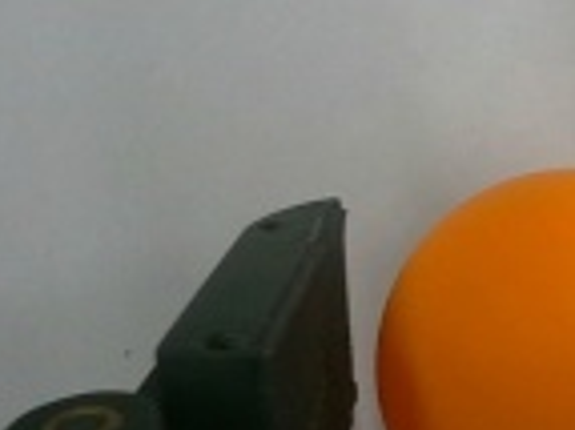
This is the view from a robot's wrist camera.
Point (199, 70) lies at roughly 130 mm from the camera.
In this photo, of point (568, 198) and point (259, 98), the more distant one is point (259, 98).
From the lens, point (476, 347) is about 76 mm away.
